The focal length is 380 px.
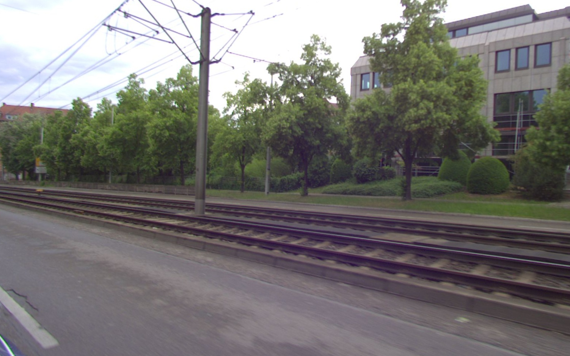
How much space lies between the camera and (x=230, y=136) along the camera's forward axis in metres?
30.1

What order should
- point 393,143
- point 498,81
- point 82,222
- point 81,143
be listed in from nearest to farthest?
point 82,222 < point 393,143 < point 498,81 < point 81,143

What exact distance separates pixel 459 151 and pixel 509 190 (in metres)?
6.31

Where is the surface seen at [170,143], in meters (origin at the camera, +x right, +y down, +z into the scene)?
(-11.52, -3.47, 39.30)

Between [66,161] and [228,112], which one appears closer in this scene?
[228,112]

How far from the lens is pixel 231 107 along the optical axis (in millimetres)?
31433

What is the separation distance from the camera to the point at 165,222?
1291cm

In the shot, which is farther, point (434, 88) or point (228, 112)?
point (228, 112)

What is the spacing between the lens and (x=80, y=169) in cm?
6091

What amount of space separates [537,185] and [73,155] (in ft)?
198

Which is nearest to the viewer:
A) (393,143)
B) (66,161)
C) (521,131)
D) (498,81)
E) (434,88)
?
(434,88)

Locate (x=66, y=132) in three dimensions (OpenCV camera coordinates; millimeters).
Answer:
(-32195, -6532, 58252)

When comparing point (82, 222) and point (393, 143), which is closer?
point (82, 222)

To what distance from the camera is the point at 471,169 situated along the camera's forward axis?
27.0 meters

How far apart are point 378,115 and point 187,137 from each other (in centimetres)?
2258

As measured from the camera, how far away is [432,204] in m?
20.4

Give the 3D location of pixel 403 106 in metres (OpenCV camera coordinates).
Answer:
(5.99, -3.50, 18.61)

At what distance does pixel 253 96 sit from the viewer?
2773 centimetres

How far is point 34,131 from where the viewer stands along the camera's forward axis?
2932 inches

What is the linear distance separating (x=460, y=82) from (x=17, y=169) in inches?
3289

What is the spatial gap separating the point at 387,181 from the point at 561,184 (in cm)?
1282

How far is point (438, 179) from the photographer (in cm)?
2893

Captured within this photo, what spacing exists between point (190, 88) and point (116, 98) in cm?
1019
